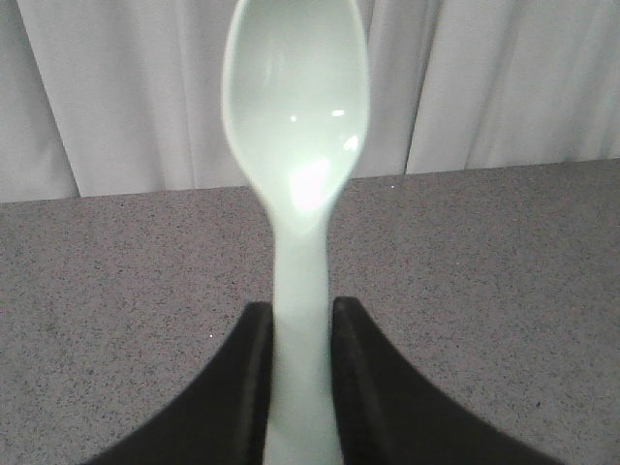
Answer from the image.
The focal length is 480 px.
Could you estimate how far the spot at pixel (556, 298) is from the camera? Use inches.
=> approx. 22.7in
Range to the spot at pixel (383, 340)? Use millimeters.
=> approx. 93mm
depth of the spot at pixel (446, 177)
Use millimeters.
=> approx. 760mm
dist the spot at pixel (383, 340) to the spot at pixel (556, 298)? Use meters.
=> approx. 0.568m
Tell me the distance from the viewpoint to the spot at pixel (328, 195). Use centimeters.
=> approx. 12.2cm
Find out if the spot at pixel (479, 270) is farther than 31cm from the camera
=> yes
